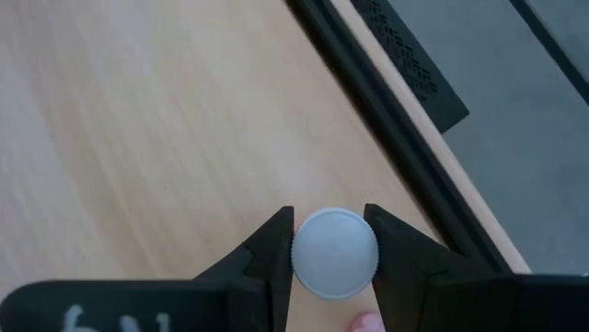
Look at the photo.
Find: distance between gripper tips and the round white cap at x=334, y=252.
2.3cm

